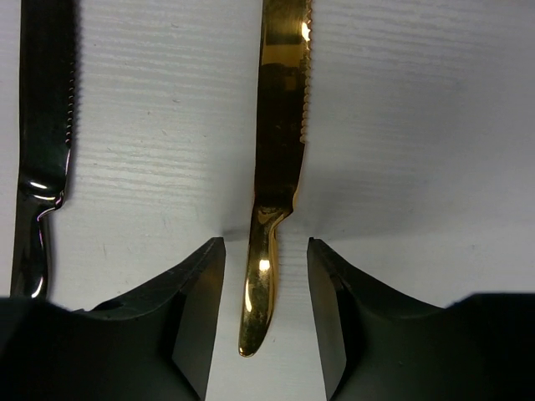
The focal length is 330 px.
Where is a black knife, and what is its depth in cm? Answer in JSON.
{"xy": [47, 20], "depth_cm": 10.8}
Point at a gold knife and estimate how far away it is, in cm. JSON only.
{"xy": [285, 38], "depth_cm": 11.0}
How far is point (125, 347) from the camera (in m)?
0.05
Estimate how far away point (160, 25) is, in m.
0.11
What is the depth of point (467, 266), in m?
0.16
